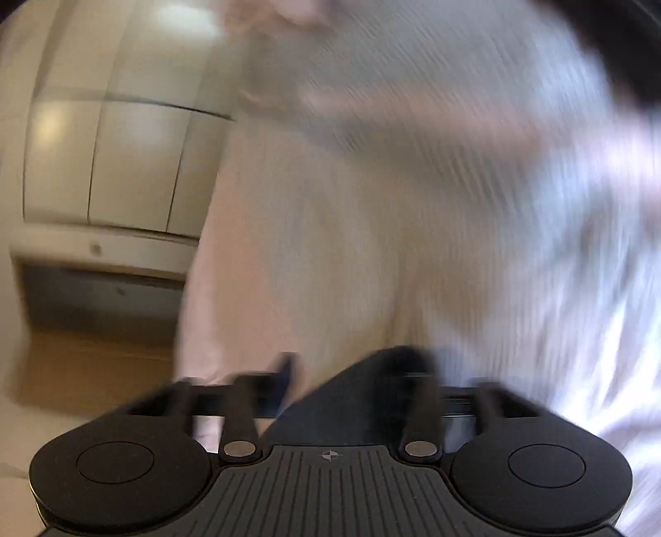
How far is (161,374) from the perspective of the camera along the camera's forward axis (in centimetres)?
220.3

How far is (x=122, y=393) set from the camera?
73.88 inches
